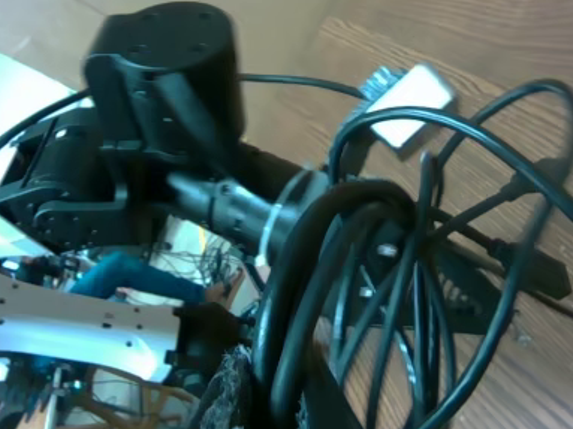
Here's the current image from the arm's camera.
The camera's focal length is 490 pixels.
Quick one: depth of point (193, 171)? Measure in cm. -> The depth is 26.4 centimeters.
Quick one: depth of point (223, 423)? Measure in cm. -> The depth is 6.6 centimeters.
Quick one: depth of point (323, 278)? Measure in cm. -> The depth is 8.7 centimeters.
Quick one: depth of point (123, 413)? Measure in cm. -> The depth is 236.7 centimeters.
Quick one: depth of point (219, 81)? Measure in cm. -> The depth is 21.6 centimeters.
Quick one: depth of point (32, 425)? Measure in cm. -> The depth is 167.2 centimeters.
